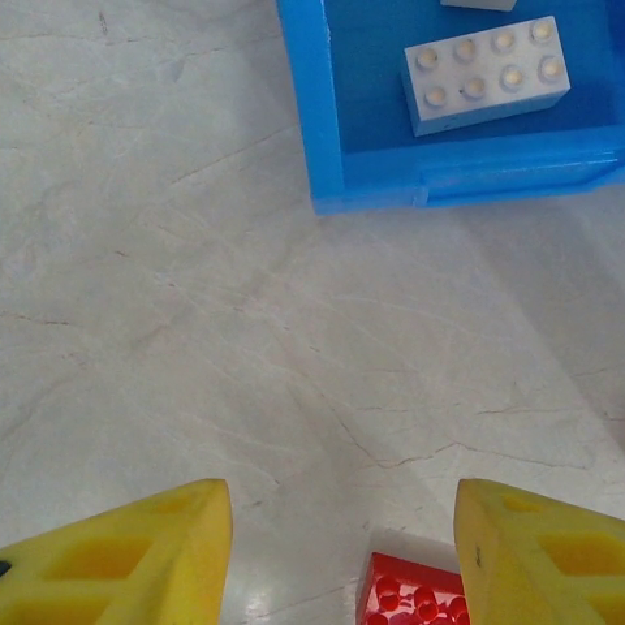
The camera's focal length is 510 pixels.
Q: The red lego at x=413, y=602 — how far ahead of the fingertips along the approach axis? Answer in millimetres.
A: 69 millimetres
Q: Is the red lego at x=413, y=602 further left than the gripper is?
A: No
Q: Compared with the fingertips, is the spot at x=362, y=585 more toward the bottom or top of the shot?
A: Bottom
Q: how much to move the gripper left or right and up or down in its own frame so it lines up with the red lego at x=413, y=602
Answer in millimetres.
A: 31 millimetres right / 127 millimetres down
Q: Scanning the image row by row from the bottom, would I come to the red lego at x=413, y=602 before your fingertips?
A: Yes
